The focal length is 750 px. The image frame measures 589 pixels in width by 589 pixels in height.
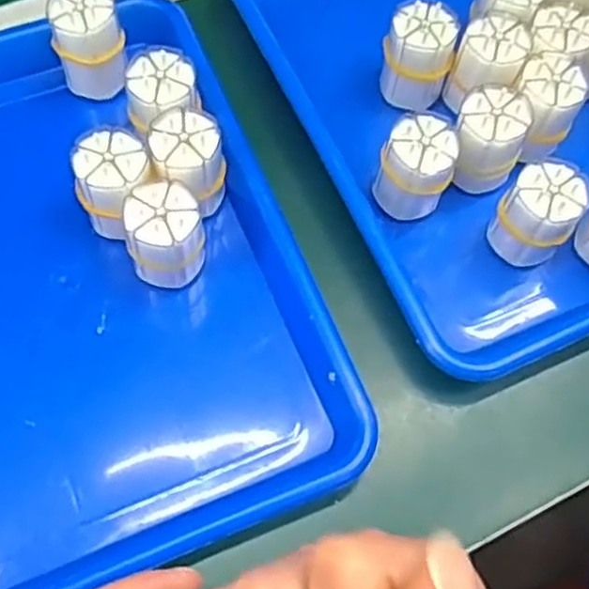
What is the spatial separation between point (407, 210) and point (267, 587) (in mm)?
299

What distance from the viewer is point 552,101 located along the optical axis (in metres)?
0.419

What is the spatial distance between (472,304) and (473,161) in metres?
0.083

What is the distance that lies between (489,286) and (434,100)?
0.418 feet

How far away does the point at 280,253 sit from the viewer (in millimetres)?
420

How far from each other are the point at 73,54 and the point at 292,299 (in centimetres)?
19.2

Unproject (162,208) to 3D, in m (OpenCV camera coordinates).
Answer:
(-0.067, -0.044, 0.379)

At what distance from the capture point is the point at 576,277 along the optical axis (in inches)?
17.59

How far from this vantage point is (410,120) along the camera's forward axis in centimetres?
40.7

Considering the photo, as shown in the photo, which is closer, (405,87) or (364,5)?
(405,87)

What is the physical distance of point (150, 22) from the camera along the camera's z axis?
468 mm

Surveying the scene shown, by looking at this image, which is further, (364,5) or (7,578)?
(364,5)

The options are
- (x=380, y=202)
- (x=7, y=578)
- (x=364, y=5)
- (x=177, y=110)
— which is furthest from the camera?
(x=364, y=5)

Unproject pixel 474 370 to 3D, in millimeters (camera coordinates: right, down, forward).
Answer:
(97, 41, 399)

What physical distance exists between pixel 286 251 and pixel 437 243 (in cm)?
9.6

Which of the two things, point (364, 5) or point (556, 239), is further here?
point (364, 5)

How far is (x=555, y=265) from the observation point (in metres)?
0.449

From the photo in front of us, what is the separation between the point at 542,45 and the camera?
43.6 cm

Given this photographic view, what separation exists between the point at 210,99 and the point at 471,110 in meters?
0.153

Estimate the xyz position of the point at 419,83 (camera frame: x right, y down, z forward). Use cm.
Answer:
(7.6, -12.9, 45.9)

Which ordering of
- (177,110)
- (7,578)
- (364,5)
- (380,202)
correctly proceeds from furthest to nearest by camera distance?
(364,5), (380,202), (177,110), (7,578)

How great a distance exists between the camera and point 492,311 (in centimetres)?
42.9

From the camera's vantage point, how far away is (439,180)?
41.1 centimetres
